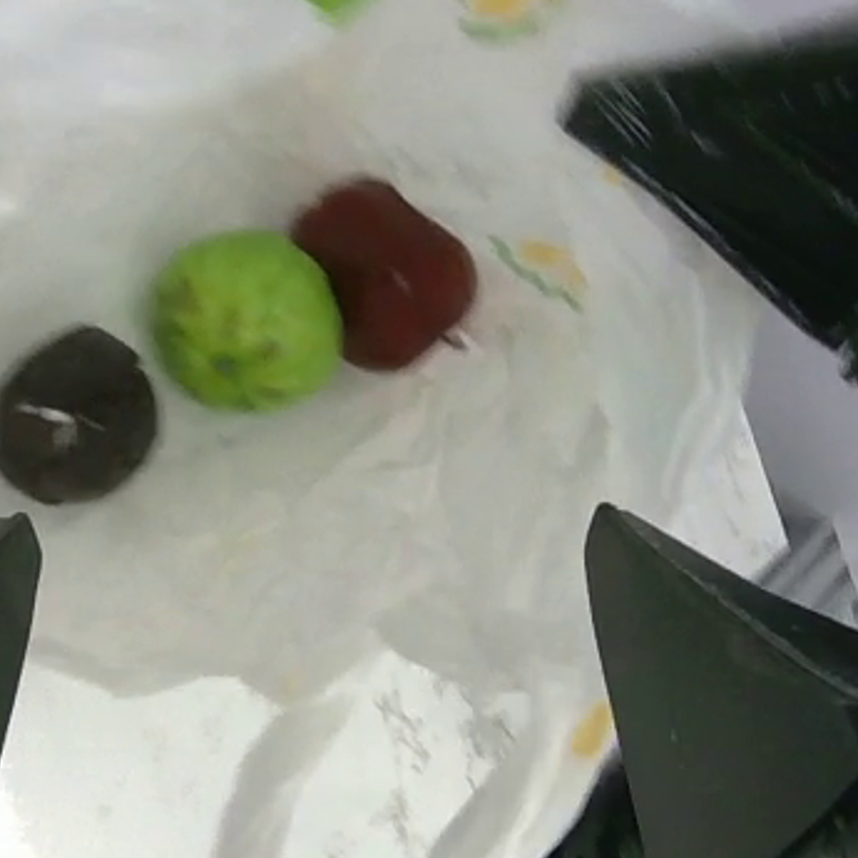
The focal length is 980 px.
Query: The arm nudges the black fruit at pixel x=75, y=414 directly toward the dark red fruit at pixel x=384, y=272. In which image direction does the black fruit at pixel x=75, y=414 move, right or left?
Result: Right.
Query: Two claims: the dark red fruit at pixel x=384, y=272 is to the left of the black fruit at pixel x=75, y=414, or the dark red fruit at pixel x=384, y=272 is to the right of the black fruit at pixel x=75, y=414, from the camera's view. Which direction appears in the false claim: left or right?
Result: Left.
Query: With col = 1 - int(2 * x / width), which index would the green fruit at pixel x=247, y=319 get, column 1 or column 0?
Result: Column 1.
